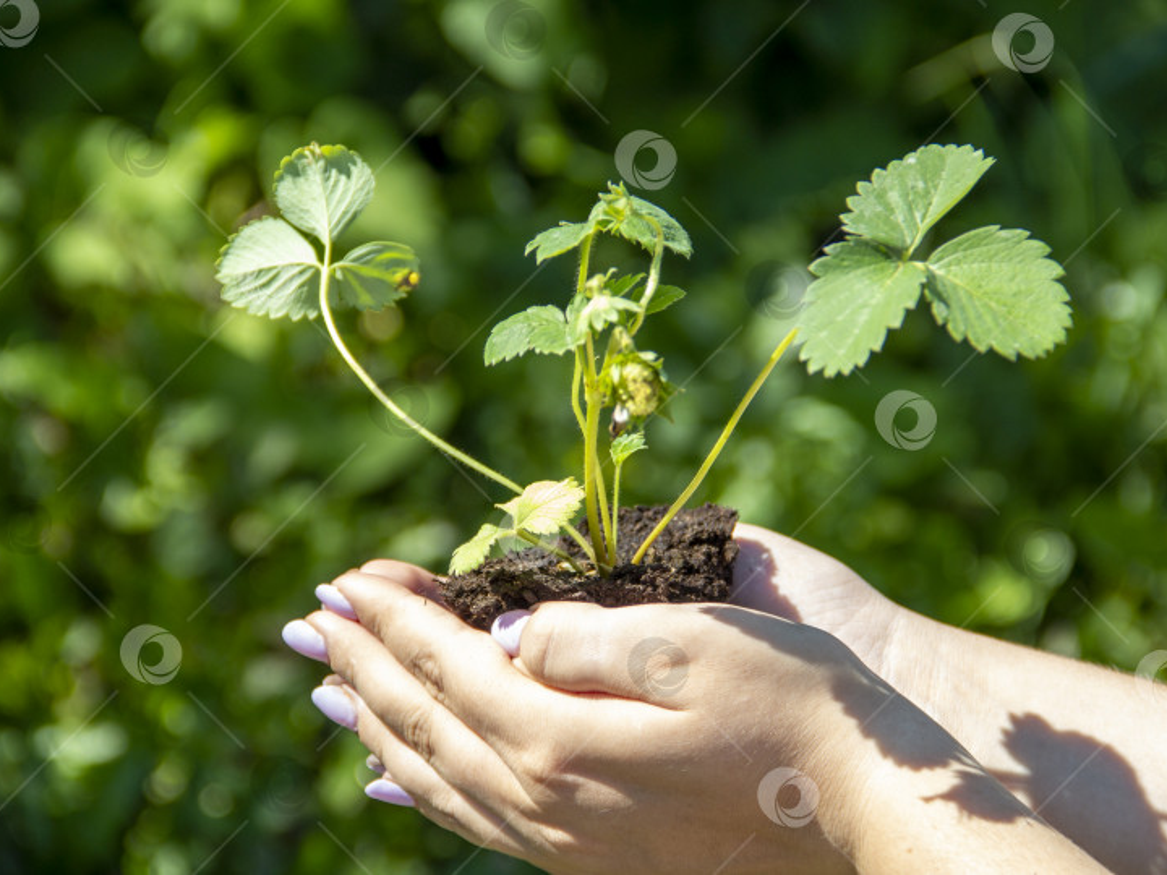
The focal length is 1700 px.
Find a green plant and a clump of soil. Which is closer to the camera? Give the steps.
Green plant: at (619, 307), depth: about 44.3 cm
Clump of soil: at (647, 582), depth: about 49.9 cm
Compare the depths: 44.3 < 49.9
Closer to the camera: green plant
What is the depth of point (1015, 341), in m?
0.42
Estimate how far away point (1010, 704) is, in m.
0.54
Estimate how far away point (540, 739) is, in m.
0.47
